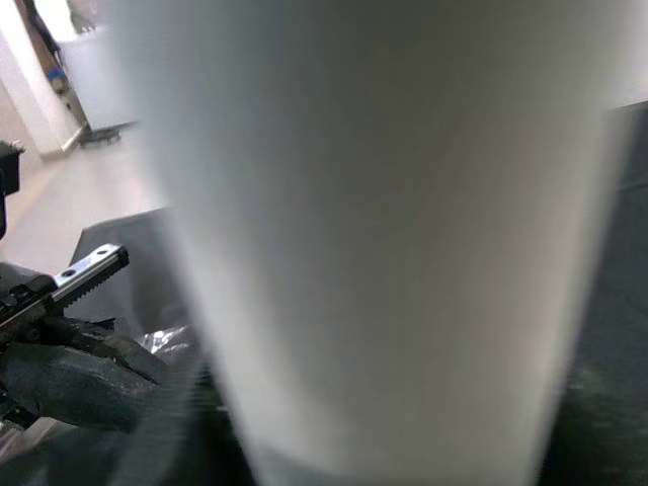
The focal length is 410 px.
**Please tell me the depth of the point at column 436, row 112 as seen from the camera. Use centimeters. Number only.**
4.0

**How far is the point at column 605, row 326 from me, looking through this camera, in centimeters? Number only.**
27.8

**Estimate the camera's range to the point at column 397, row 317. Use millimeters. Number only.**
50

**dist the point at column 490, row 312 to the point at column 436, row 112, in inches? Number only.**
1.0

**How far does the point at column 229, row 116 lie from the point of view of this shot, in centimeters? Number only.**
4.2

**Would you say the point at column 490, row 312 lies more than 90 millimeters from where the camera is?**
no

